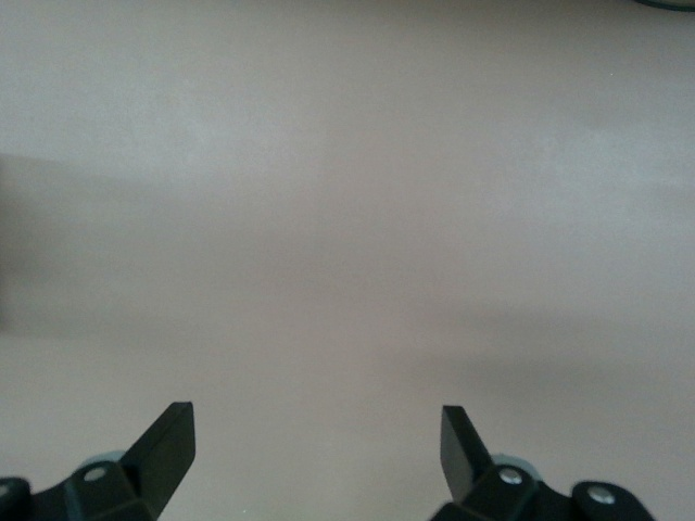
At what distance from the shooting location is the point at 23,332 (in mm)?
614

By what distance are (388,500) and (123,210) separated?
22.91 inches

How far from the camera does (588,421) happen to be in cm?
61.5

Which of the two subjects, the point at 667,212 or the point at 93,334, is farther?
the point at 93,334

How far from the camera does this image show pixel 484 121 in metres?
0.556

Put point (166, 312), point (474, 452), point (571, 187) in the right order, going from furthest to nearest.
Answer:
1. point (166, 312)
2. point (571, 187)
3. point (474, 452)

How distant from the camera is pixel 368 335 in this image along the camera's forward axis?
603mm

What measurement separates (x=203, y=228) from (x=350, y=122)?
0.817ft

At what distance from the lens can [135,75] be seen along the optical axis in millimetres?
557

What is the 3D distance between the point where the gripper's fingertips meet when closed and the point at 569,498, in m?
0.089

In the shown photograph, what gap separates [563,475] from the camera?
2.063ft

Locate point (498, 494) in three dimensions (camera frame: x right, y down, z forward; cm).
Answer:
(3.5, 5.5, 9.8)

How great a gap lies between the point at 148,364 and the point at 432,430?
43.3 cm

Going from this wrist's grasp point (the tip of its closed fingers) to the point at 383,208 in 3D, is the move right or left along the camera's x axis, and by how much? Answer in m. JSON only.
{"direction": "right", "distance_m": 0.057}

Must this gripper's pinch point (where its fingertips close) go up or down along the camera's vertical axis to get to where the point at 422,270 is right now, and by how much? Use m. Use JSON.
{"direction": "up", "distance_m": 0.048}

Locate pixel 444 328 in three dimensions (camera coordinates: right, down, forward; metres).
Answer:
(0.134, 0.094, 0.599)

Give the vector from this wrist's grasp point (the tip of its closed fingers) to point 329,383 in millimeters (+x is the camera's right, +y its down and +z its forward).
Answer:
(-19, 118, 451)

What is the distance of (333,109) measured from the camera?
0.558 metres

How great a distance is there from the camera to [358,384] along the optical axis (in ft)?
2.016

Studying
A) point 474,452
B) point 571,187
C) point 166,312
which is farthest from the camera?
point 166,312

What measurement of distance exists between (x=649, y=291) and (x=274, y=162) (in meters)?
0.553

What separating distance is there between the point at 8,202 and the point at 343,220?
1.555ft

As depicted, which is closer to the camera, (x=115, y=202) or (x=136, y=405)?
(x=115, y=202)

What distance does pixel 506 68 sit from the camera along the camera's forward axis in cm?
54.5

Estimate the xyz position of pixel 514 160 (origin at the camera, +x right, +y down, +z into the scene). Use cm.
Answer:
(22.0, -13.7, 56.2)

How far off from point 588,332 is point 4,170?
851 mm
